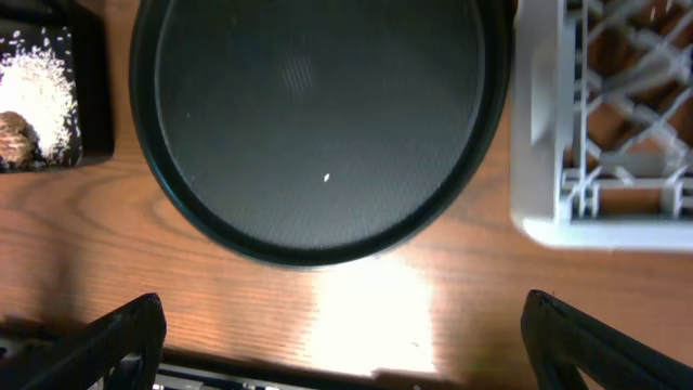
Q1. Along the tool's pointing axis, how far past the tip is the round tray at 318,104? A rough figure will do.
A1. It's 0.26 metres.

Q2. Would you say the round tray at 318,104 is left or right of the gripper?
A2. Left, judging by the image.

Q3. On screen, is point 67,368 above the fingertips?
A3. No.

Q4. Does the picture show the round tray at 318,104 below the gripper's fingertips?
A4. No.

